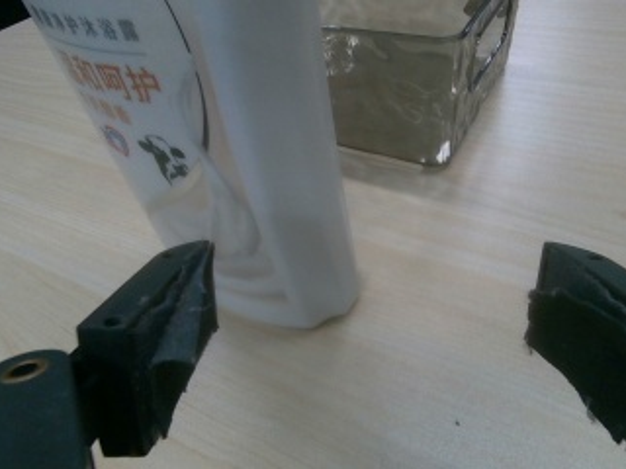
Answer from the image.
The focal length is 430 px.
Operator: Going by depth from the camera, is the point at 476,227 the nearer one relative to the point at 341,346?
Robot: no
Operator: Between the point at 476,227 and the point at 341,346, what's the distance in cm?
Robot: About 9.5 cm, straight-line.
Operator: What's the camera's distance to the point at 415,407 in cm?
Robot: Somewhere near 15.9 cm.
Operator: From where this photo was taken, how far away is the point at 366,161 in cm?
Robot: Roughly 26.5 cm.
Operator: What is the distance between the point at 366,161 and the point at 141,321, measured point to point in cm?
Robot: 21.3 cm or so.
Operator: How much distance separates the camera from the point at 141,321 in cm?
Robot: Looks like 6.9 cm.
